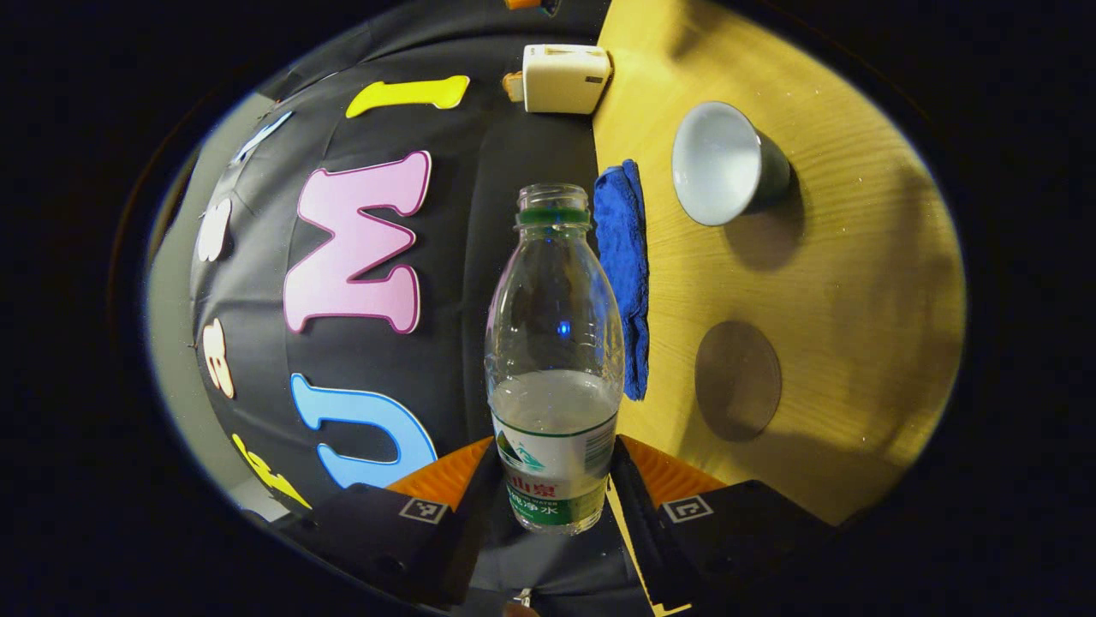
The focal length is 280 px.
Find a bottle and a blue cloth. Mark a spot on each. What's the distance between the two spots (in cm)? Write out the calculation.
Bottle: at (553, 358), depth: about 9.2 cm
Blue cloth: at (618, 194), depth: about 30.3 cm
Offset across the image: about 19.8 cm
Depth offset = 30.3 - 9.2 = 21.1 cm
Straight-line distance = sqrt(offset across the image^2 + depth offset^2) = sqrt(19.8^2 + 21.1^2) = 28.9 cm
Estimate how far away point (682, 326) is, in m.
0.219
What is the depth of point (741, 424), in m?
0.130
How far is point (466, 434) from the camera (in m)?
0.427
